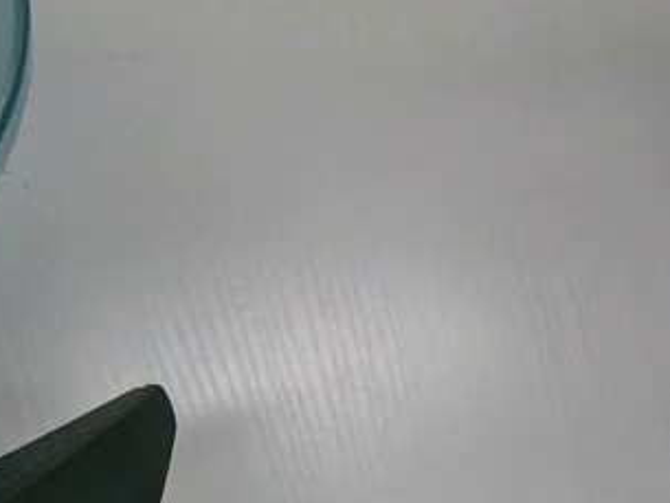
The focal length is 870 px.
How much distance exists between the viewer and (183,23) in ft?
1.008

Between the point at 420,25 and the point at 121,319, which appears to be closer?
the point at 121,319

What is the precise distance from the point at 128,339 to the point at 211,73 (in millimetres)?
95

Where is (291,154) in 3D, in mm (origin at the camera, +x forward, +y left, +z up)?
(311, 15, 34)

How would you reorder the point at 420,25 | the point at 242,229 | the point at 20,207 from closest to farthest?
the point at 20,207
the point at 242,229
the point at 420,25

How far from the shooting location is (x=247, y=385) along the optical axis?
0.961 ft

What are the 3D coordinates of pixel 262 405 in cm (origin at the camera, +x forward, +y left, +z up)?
(29.3, 2.4, -5.2)

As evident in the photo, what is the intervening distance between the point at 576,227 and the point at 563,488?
0.105 m

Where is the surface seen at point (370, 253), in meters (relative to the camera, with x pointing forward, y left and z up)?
(0.315, -0.013, -0.001)

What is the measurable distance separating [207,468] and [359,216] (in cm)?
10.3

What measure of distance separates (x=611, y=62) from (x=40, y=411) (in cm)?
26.2

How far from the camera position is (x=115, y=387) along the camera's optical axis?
11.03 inches

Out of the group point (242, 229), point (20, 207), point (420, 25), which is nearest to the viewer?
point (20, 207)

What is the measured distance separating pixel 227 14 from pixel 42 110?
71mm

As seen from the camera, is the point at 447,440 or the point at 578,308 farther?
the point at 578,308

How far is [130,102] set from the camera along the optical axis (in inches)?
11.69

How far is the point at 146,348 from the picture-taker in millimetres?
285

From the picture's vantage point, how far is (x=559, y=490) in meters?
0.324

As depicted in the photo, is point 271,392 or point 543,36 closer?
point 271,392

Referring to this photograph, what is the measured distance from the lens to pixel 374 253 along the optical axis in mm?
315

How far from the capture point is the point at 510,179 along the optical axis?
33.8 cm

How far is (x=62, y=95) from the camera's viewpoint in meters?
0.291

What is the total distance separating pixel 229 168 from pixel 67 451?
19.8cm
